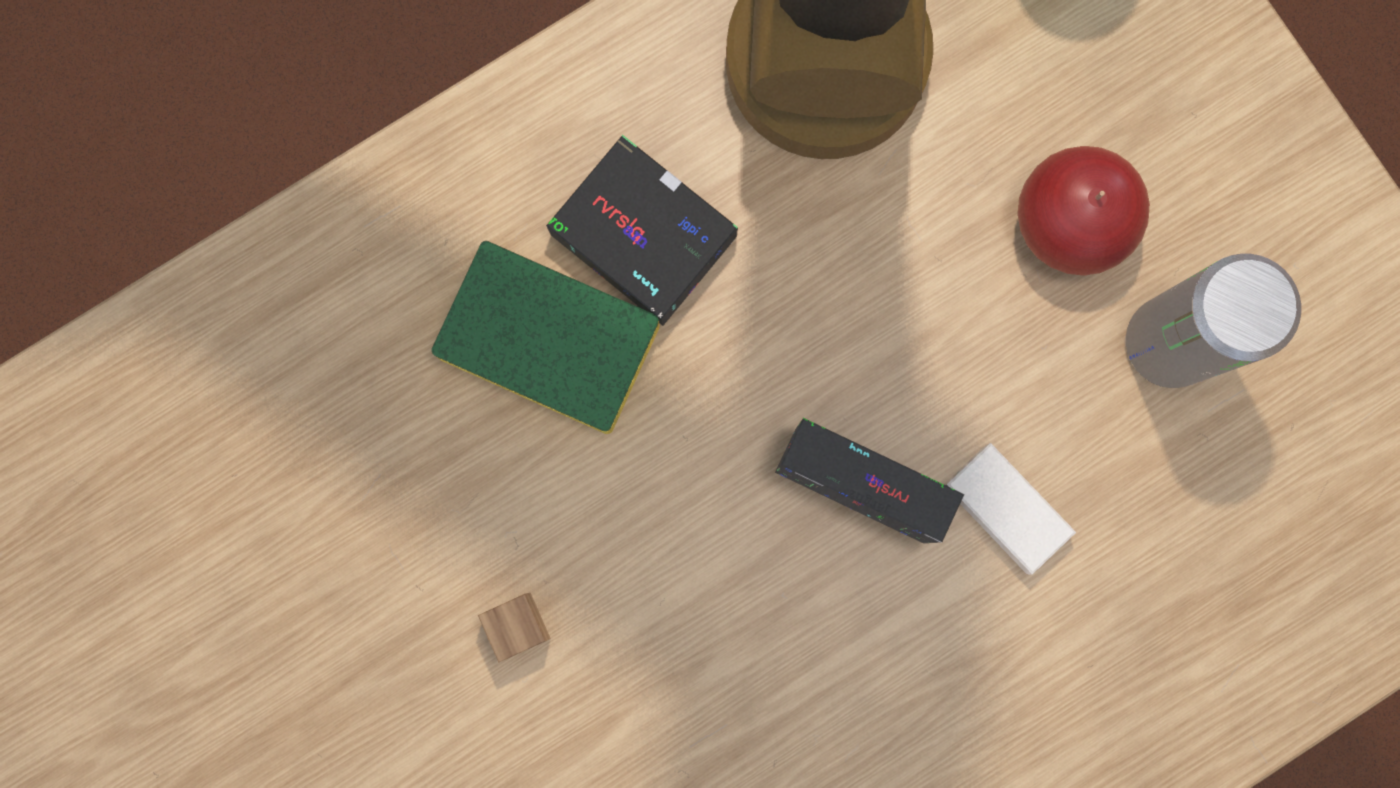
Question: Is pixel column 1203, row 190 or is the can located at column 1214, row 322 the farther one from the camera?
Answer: Pixel column 1203, row 190.

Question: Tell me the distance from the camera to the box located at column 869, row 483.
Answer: About 831 millimetres.

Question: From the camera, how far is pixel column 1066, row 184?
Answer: About 858 millimetres.

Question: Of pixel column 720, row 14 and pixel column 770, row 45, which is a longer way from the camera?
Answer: Pixel column 720, row 14.

